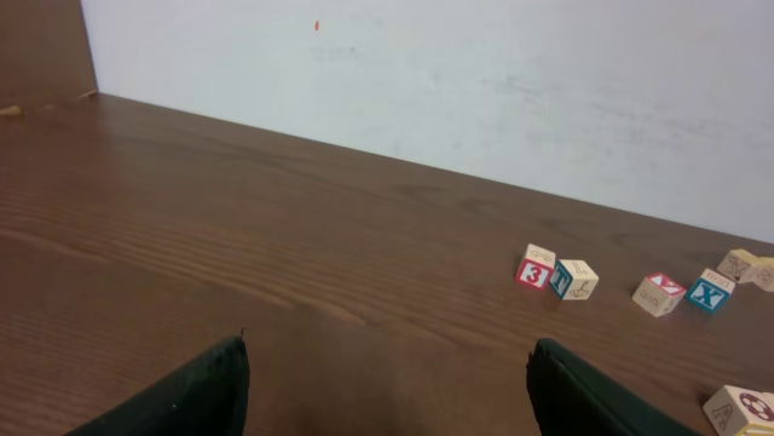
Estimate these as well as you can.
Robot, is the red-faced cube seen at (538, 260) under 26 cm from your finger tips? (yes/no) no
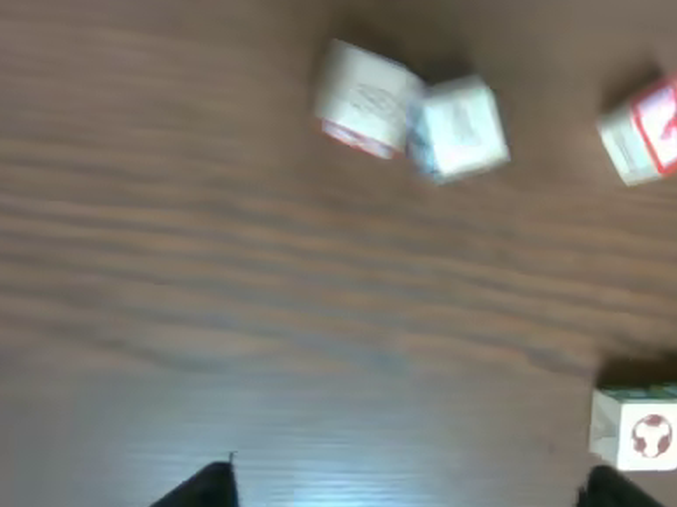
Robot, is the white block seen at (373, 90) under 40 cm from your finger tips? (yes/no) yes
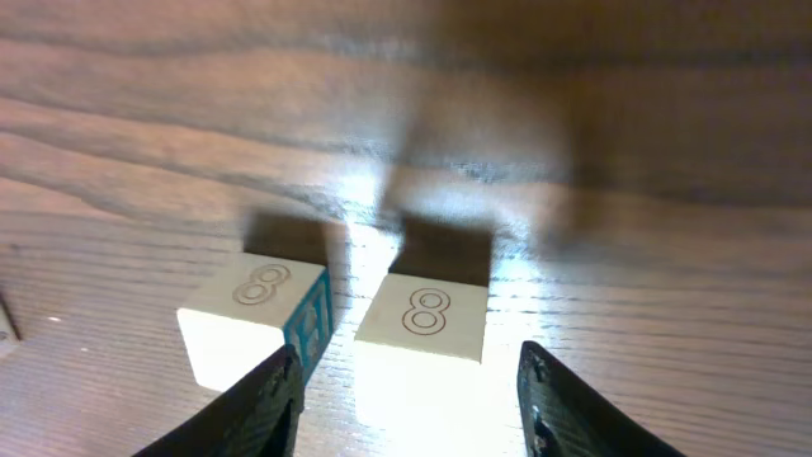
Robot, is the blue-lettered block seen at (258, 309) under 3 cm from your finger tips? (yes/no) no
